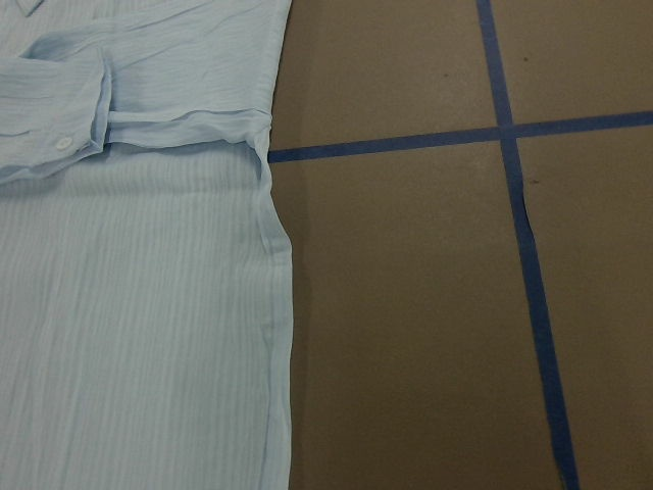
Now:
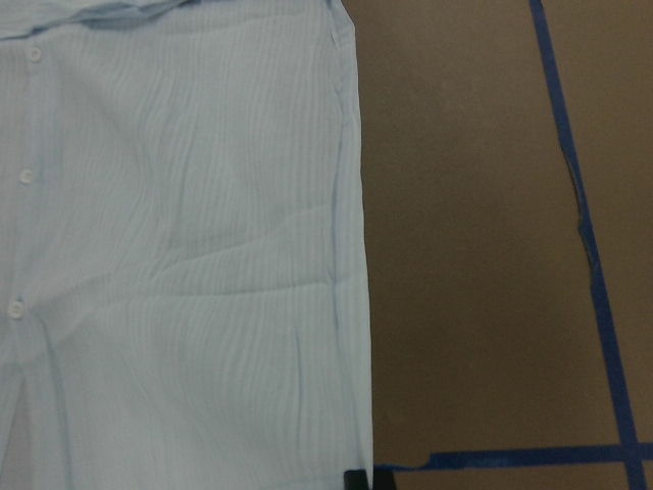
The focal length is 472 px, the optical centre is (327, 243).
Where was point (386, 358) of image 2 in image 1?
out of view
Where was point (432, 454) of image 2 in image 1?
out of view
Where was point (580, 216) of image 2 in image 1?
out of view
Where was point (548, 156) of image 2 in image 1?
[535, 474]
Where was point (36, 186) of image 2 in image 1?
out of view
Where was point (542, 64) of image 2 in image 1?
[530, 321]
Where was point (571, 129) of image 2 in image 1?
[570, 430]
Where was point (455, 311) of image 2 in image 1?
out of view
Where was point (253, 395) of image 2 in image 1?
out of view
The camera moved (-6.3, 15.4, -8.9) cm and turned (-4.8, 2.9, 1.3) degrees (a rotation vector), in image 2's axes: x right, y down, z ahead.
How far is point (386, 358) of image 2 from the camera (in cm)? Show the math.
Match in image 1: out of view, so can't triangulate
Depth: about 30.9 cm
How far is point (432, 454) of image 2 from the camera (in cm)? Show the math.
Match in image 1: out of view, so can't triangulate
Depth: about 28.9 cm
